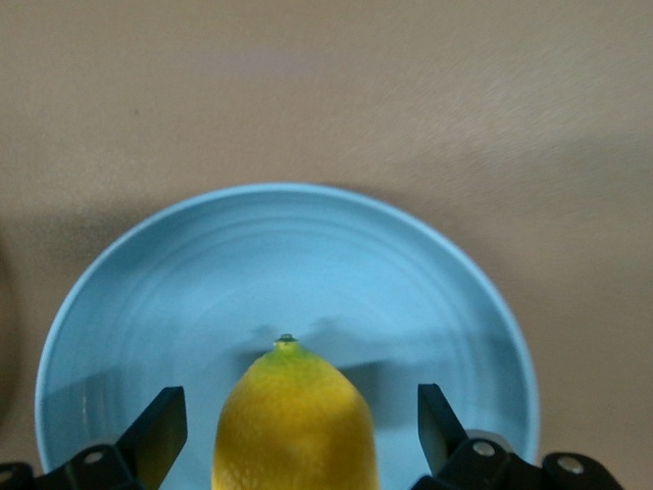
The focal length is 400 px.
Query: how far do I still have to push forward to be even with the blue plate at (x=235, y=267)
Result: The axial distance from the jaws to the blue plate is 1.0 centimetres.
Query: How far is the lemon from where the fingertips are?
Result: The straight-line distance between the gripper tips and the lemon is 3.7 centimetres.
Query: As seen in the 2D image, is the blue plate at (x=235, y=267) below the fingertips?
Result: No.
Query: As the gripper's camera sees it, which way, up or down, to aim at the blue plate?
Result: To point right at the blue plate, the image-frame shift for the gripper is up.
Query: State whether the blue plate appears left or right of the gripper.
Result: Relative to the end effector, the blue plate falls on the left.
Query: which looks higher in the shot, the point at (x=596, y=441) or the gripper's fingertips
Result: The gripper's fingertips are higher in the shot.
